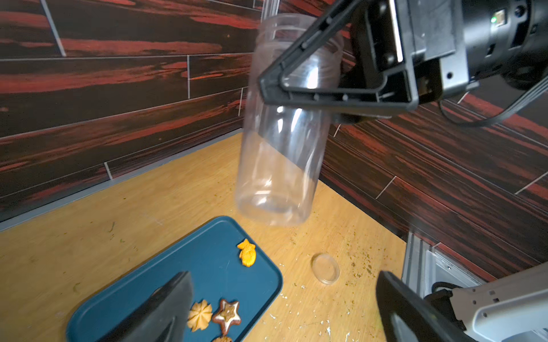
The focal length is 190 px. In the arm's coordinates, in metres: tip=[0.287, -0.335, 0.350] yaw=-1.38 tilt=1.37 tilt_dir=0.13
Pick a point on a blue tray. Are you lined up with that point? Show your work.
Blue tray: pixel (204, 254)
Going straight down, the gripper lands: below the picture
Offset right in the picture ≈ -0.081 m
Offset up in the picture ≈ 0.178 m
Picture right, in the arm's axes = (cos(yaw), sin(yaw)) = (cos(-1.38), sin(-1.38)) = (0.190, -0.982)
Picture up, in the arm's axes = (-sin(yaw), cos(yaw)) = (0.982, 0.190)
Move = offset right × picture right + offset up × picture up = -0.081 × (0.190, -0.982) + 0.178 × (0.982, 0.190) = (0.159, 0.113) m
New position = tip + move = (0.287, -0.335) + (0.159, 0.113) = (0.446, -0.222) m
Length of the move = √(0.159² + 0.113²) = 0.195 m
Lined up (within 0.02 m)? 0.195 ≥ 0.02, so no
